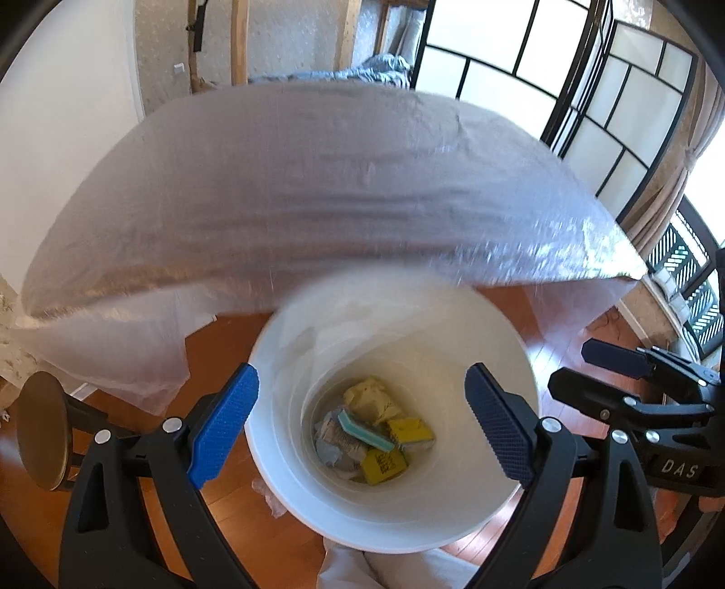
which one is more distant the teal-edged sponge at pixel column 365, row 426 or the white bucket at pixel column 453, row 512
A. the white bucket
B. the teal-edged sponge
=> B
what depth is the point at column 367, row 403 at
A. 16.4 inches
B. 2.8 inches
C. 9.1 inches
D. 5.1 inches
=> A
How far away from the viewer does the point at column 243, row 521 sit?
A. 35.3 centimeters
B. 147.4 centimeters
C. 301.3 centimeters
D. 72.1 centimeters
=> A
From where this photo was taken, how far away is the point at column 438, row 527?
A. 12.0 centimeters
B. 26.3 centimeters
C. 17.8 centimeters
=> C
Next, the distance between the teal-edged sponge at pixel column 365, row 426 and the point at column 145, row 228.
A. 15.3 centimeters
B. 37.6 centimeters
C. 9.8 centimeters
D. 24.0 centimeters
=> B
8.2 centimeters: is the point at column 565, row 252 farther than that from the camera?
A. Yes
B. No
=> A
